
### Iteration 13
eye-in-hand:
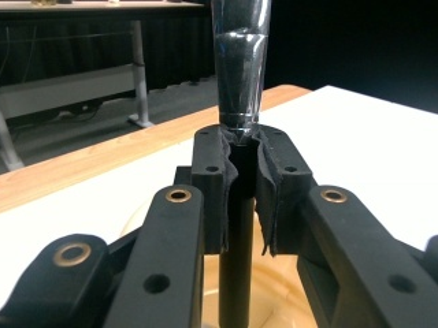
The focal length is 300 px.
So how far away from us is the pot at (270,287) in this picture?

17.6 cm.

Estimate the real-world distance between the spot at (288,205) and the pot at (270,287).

11.5 cm.

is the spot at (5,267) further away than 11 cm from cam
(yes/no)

Yes.


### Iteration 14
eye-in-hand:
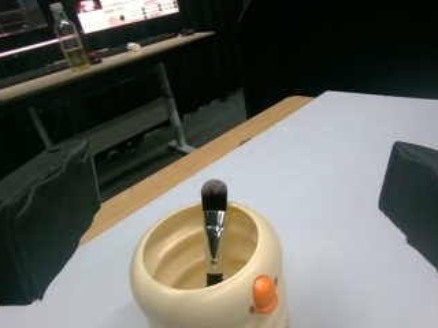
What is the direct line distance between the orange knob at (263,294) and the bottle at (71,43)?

129.7 cm.

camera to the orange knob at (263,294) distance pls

16.4 cm.

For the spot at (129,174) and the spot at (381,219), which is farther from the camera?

The spot at (129,174).

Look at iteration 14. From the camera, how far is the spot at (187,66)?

246.4 cm.

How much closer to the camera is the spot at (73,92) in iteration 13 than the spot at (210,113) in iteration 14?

102.5 cm.


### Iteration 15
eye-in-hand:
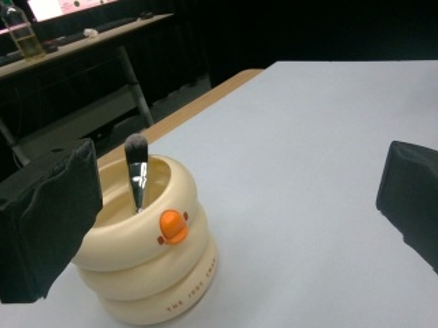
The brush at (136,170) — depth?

23.2 cm.


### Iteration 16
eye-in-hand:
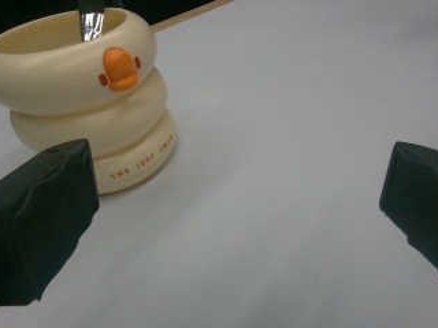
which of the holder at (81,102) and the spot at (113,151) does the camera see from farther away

The spot at (113,151).

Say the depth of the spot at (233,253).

16.3 cm.

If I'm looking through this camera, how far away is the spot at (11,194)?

6.0 cm.

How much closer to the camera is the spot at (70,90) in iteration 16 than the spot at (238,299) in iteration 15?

7.5 cm.

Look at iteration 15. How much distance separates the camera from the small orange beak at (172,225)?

18.0 cm.

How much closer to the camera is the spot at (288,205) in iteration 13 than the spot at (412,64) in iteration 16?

22.8 cm.

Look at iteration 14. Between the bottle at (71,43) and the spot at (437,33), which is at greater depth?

The bottle at (71,43).

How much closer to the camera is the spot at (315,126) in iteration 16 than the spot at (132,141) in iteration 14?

203.8 cm.

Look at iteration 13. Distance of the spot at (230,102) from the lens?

9.2 cm.

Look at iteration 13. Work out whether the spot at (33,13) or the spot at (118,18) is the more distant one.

The spot at (118,18).

